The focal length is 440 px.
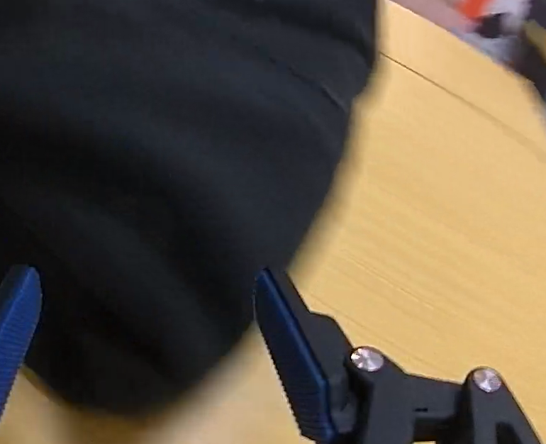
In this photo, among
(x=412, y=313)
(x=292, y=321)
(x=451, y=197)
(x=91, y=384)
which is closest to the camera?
(x=292, y=321)

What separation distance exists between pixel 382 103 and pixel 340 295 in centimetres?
27.4

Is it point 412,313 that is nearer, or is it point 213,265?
point 213,265

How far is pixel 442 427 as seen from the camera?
0.271 feet

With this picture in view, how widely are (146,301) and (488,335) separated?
26.4cm

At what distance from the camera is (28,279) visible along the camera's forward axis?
9.9 centimetres

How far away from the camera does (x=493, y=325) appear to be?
0.305 metres

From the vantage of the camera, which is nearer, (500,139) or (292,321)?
(292,321)

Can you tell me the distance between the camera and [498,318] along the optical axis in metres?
0.314

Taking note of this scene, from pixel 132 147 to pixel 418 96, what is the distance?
454 mm

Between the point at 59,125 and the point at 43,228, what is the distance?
0.136 feet

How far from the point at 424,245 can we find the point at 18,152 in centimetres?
29.0

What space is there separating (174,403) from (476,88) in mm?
675

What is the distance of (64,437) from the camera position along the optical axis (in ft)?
0.507

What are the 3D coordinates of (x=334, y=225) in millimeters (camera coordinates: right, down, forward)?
(44, 3, 307)

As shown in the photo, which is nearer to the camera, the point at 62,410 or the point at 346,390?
the point at 346,390

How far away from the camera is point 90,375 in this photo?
16.1 centimetres

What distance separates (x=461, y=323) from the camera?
29.5cm

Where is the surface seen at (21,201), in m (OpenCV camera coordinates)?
(-0.098, -0.006, 0.152)

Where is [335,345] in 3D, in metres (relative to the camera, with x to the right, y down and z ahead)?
(0.015, 0.027, 0.094)

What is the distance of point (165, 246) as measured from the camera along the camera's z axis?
166mm

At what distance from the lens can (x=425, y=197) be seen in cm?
37.6

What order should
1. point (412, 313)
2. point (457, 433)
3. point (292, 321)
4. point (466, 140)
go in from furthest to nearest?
point (466, 140), point (412, 313), point (292, 321), point (457, 433)
